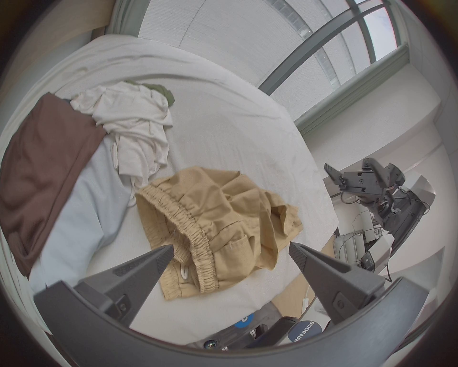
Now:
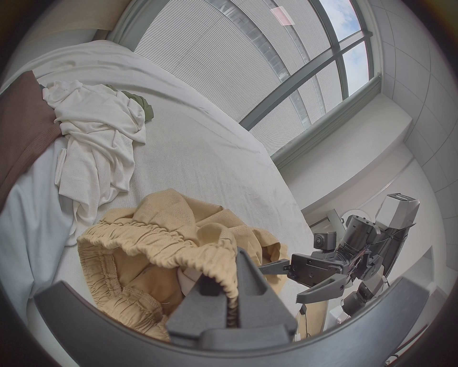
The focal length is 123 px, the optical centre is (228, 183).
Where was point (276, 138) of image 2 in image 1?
[300, 102]
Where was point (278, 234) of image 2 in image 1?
[291, 198]
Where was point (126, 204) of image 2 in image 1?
[166, 174]
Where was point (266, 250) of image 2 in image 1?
[277, 209]
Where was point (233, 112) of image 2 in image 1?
[252, 75]
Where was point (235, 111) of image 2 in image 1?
[255, 74]
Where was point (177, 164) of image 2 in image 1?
[200, 138]
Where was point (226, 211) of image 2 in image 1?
[242, 176]
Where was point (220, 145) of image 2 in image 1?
[238, 115]
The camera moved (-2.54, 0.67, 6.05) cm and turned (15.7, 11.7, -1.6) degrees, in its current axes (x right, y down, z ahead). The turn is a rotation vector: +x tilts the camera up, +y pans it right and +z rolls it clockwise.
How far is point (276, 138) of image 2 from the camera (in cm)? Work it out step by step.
Match in image 1: (300, 102)
Lens distortion: too large to triangulate
Depth ~ 159.3 cm
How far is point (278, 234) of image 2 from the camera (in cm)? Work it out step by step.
Match in image 1: (291, 198)
Lens distortion: too large to triangulate
Depth ~ 42.3 cm
